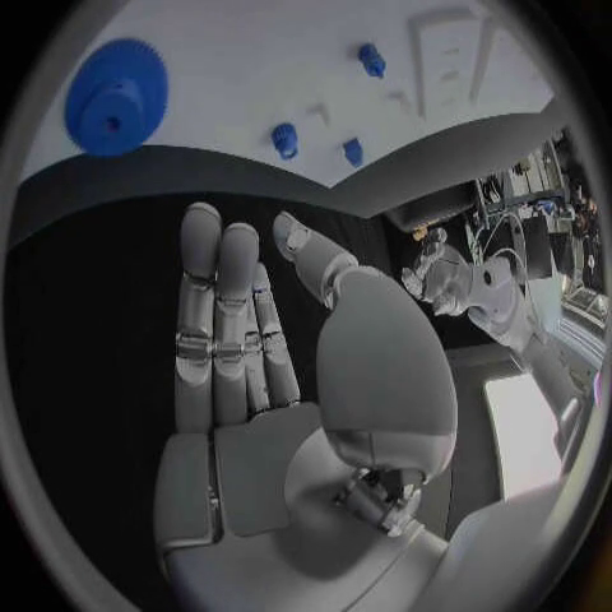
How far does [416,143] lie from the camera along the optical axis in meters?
0.18

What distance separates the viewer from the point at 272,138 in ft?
0.41

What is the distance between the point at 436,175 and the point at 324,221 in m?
0.80

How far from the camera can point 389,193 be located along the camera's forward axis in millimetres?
385

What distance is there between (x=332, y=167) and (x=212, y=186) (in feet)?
0.52

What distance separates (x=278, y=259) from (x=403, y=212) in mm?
963

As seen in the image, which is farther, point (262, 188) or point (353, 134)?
point (262, 188)

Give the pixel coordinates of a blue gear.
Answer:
[119,98]

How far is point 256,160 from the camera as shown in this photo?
14.7 cm

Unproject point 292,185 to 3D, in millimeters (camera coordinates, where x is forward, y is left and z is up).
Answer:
(237, 13, 146)

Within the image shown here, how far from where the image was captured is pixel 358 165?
16.5 centimetres

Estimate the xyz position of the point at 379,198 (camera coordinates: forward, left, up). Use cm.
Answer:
(41.3, -21.7, 23.9)

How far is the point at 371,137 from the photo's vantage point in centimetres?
15.4

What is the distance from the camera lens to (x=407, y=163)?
0.787ft

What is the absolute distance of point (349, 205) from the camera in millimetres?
420

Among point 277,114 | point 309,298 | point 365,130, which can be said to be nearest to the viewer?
point 277,114

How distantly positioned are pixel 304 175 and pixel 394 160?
16.3 cm

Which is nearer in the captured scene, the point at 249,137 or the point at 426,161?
the point at 249,137
